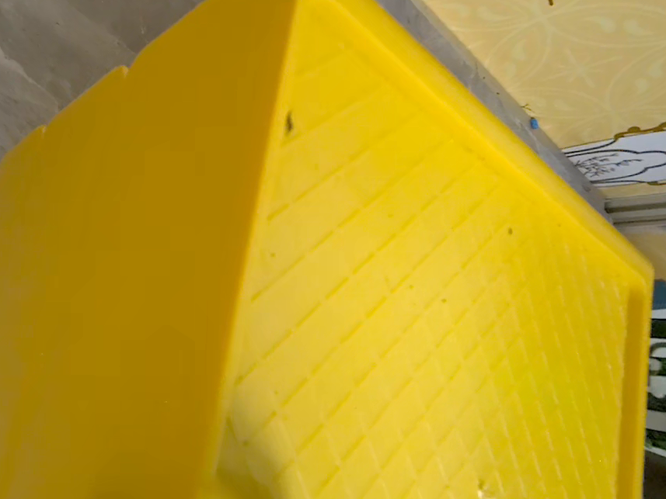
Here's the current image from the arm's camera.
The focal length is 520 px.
[INFO] nearest to cam (the spot at (x=637, y=434)|the spot at (x=171, y=336)): The spot at (x=171, y=336).
[INFO] the spot at (x=330, y=396) camera distance: 110 mm.
[INFO] est. distance the spot at (x=289, y=137) to the spot at (x=451, y=116): 56 mm.
[INFO] the spot at (x=455, y=495) depth estimate: 142 mm.
